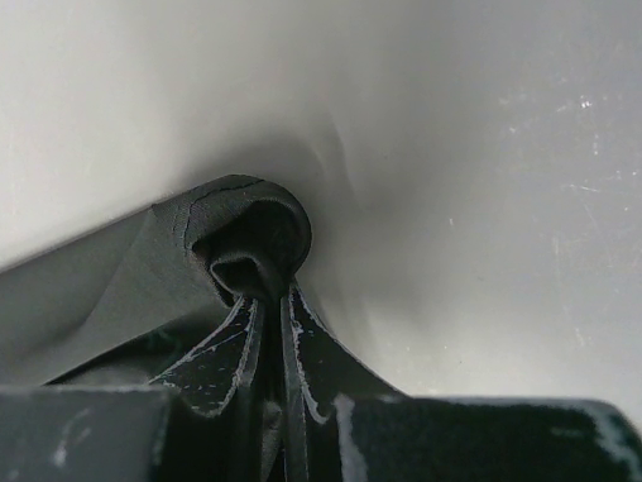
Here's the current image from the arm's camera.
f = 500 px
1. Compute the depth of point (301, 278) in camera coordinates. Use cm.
~15.3cm
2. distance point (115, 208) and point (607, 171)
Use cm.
~14.2cm
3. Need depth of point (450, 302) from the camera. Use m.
~0.143m
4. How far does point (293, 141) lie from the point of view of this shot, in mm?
~135mm
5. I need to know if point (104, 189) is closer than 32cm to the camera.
yes
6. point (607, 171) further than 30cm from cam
no
